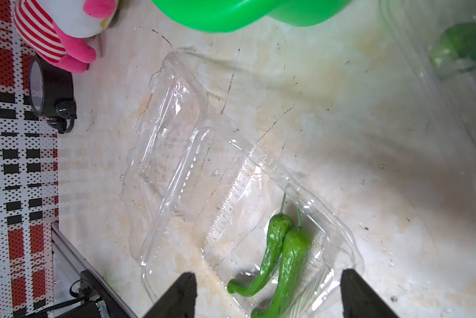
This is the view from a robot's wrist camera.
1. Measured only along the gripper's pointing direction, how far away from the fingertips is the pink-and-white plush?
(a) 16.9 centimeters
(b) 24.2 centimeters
(b)
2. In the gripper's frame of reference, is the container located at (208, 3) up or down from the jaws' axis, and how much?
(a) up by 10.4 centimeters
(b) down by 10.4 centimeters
(a)
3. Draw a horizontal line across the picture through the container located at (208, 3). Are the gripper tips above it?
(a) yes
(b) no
(b)
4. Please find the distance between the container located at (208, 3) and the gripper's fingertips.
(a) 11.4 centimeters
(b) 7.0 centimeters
(a)
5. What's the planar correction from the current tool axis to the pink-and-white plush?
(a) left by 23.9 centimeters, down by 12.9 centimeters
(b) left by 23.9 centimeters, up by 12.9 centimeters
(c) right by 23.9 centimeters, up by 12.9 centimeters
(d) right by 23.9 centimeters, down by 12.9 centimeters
(b)
